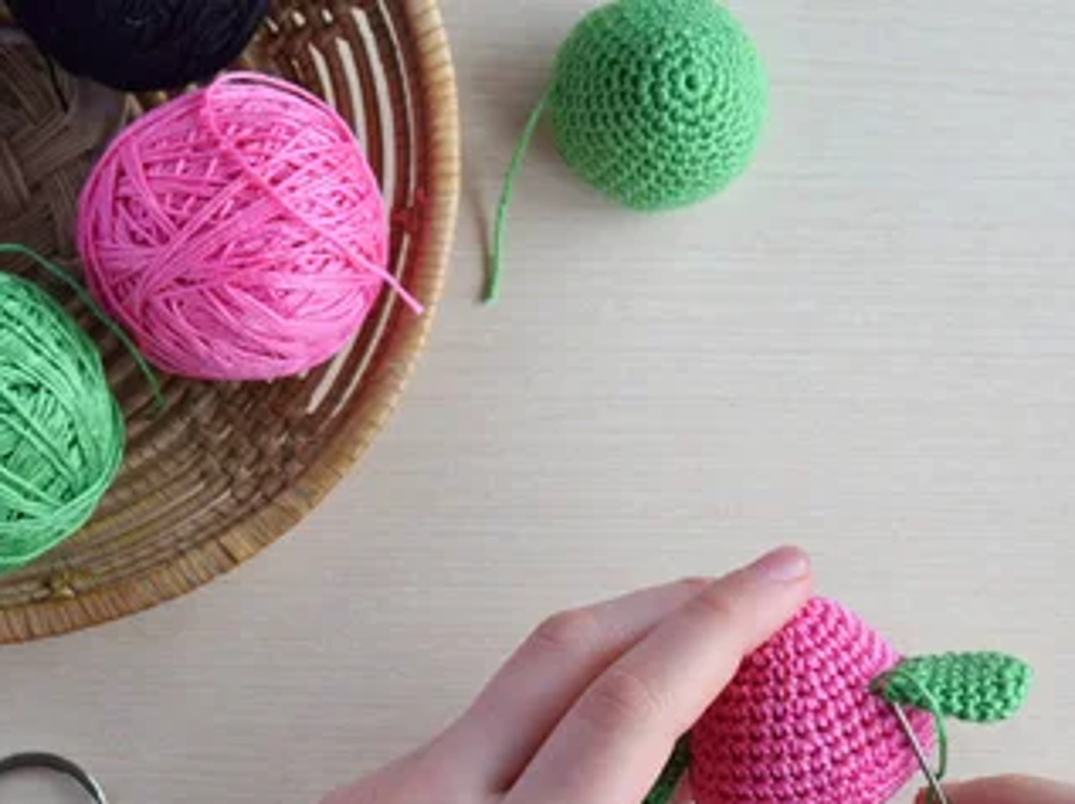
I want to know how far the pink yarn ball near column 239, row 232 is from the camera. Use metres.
The pink yarn ball near column 239, row 232 lies at roughly 0.483 m from the camera.

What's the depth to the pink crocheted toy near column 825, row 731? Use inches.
The depth of the pink crocheted toy near column 825, row 731 is 18.0 in.

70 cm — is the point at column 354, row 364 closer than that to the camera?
Yes.

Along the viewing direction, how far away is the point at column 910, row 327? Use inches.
From the lens, the point at column 910, row 327 is about 21.3 in away.

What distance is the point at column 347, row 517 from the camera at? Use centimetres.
The point at column 347, row 517 has a depth from the camera of 53.6 cm.

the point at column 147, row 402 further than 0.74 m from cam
No.

